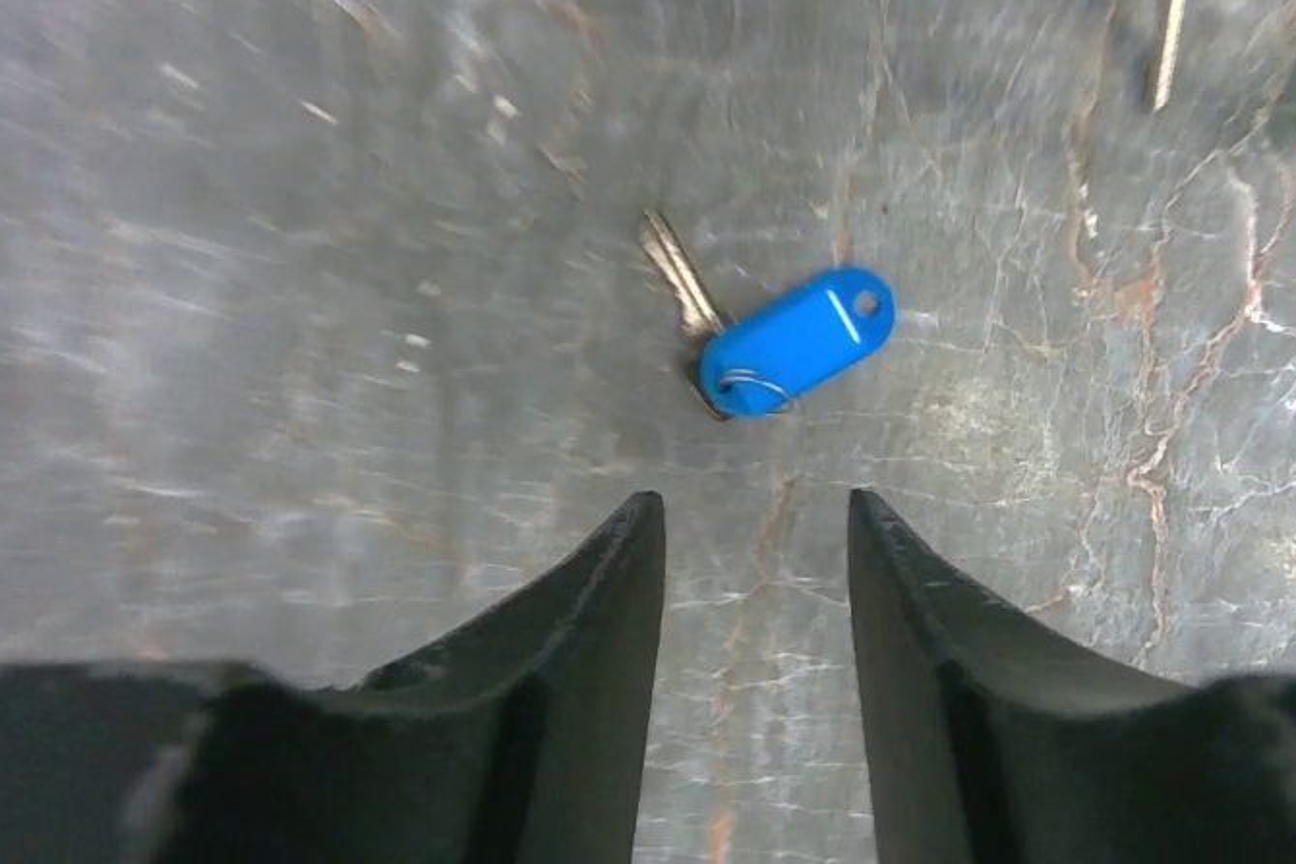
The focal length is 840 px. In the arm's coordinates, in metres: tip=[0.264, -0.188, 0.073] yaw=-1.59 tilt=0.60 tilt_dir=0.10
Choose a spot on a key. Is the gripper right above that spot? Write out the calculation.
Key: pixel (656, 236)
Where the gripper would land: (772, 413)
Offset right in the image ~ -0.028 m
Offset up in the image ~ 0.042 m
Image right, in the arm's axes = (cos(yaw), sin(yaw)) = (cos(-1.59), sin(-1.59)) = (-0.019, -1.000)
Image up, in the arm's axes = (-sin(yaw), cos(yaw)) = (1.000, -0.019)
Move = offset right * image right + offset up * image up = -0.028 * (-0.019, -1.000) + 0.042 * (1.000, -0.019) = (0.043, 0.027) m
Target = tip + move = (0.264, -0.188) + (0.043, 0.027) = (0.307, -0.161) m
Distance to move = sqrt(0.043**2 + 0.027**2) = 0.051 m
Lined up (within 0.02 m)? 0.051 >= 0.02, so no
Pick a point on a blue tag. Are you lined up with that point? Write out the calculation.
Blue tag: pixel (821, 327)
Where the gripper would land: (772, 413)
Offset right in the image ~ 0.012 m
Offset up in the image ~ 0.021 m
Image right, in the arm's axes = (cos(yaw), sin(yaw)) = (cos(-1.59), sin(-1.59)) = (-0.019, -1.000)
Image up, in the arm's axes = (-sin(yaw), cos(yaw)) = (1.000, -0.019)
Move = offset right * image right + offset up * image up = 0.012 * (-0.019, -1.000) + 0.021 * (1.000, -0.019) = (0.021, -0.012) m
Target = tip + move = (0.264, -0.188) + (0.021, -0.012) = (0.285, -0.200) m
Distance to move = sqrt(0.021**2 + (-0.012)**2) = 0.024 m
Lined up (within 0.02 m)? 0.024 >= 0.02, so no
